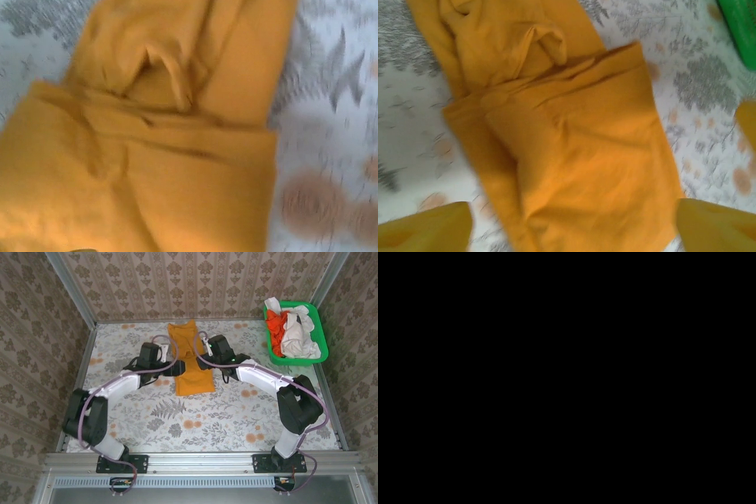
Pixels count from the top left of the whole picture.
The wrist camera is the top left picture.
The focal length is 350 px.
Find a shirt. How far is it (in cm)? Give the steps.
Pixel: (160, 177)
Edges: (19, 104), (275, 142)
Apparent span = √((275 − 19)² + (142 − 104)²) = 259 px
Real span ≈ 14.9 cm
Distance = focal length × real span / apparent span = 350 × 14.9 / 259 = 20.1 cm
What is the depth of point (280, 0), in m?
0.262
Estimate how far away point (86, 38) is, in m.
0.256
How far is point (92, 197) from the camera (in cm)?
20.1
